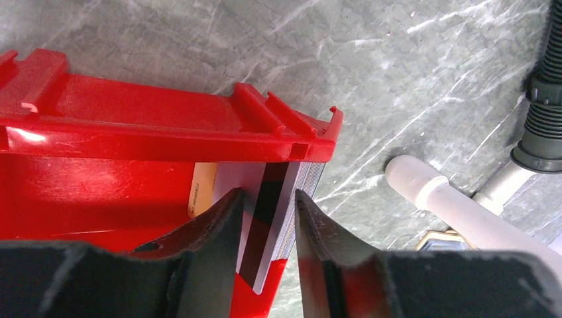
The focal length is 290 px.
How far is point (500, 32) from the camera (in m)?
0.235
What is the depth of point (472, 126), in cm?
29.0
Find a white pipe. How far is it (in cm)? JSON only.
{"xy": [414, 179], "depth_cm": 23.1}
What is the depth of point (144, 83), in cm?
14.9
